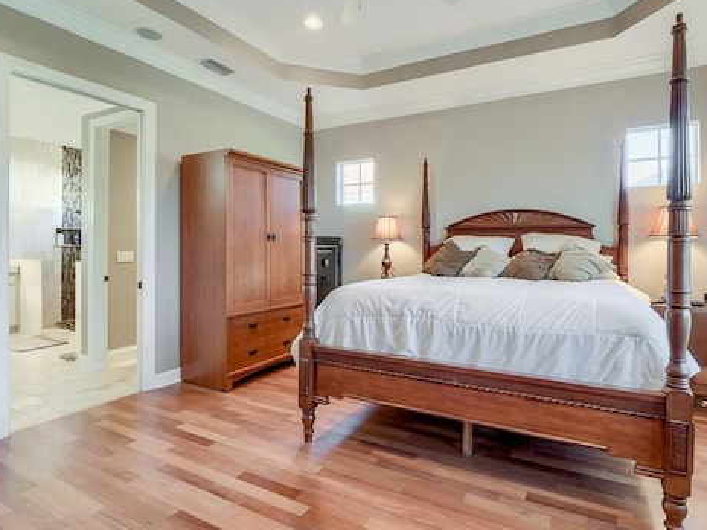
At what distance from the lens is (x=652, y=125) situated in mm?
3181

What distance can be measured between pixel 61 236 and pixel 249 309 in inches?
158

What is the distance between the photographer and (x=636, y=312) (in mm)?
1680

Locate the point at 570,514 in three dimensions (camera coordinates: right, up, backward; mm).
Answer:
(980, -1113, -1714)

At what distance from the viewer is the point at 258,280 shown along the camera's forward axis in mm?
3722

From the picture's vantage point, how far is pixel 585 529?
5.31 ft

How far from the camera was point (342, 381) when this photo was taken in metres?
2.39

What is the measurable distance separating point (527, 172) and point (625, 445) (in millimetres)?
2859

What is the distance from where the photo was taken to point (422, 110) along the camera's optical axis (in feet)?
14.4

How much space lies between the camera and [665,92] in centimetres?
310

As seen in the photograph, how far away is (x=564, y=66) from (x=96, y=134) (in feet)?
15.0

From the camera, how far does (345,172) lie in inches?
203

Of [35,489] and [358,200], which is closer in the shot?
[35,489]

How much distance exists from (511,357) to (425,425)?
1.04 metres

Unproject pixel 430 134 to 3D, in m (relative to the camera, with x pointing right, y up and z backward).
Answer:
(0.91, 1.52, -4.38)

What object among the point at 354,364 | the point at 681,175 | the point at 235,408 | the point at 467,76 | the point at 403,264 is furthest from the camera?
the point at 403,264

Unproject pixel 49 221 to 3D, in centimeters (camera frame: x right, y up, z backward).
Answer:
(-422, 64, -593)

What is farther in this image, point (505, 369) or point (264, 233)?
point (264, 233)

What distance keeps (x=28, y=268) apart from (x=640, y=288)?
7498 mm

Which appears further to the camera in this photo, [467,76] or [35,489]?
[467,76]

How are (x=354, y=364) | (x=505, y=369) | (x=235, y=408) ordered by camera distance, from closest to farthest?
(x=505, y=369)
(x=354, y=364)
(x=235, y=408)

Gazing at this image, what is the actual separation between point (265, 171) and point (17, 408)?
8.49 ft

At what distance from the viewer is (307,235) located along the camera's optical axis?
2456 millimetres
